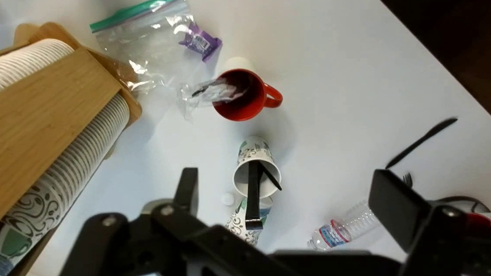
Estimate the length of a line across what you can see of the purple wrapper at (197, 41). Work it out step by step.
Physical size ≈ 5.8 cm
Opposite edges: (185, 34), (214, 52)
Size in the image = √((214 − 185)² + (52 − 34)²) = 34 px
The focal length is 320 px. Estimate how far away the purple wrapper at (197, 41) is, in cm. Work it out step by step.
Depth = focal length × physical size ÷ size in the image = 320 × 5.8 ÷ 34 = 54.6 cm
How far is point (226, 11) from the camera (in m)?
0.548
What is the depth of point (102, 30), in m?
0.562
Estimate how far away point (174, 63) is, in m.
0.587
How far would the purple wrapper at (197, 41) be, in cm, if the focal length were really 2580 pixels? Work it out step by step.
Depth = focal length × physical size ÷ size in the image = 2580 × 5.8 ÷ 34 = 440.1 cm
